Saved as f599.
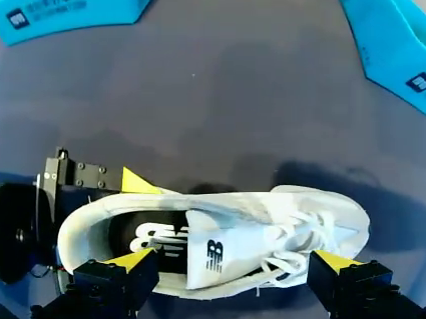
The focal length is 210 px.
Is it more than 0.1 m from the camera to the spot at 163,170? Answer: yes
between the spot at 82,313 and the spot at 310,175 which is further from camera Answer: the spot at 310,175
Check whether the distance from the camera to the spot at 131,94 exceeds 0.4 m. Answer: no
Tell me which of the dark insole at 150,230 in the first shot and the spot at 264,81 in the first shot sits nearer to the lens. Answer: the dark insole at 150,230 in the first shot
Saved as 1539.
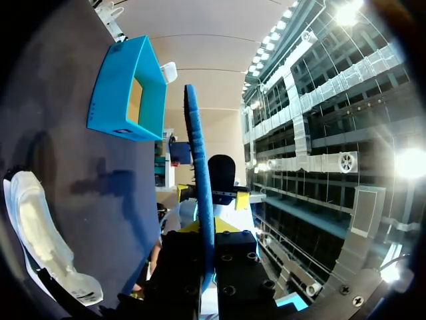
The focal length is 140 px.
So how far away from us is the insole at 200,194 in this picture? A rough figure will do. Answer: ~0.07 m
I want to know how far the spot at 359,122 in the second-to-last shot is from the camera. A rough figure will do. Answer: ~0.27 m
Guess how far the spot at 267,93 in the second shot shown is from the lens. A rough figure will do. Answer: ~5.63 m
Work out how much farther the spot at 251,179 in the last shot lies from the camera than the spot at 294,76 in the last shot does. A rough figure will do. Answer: ~3.41 m
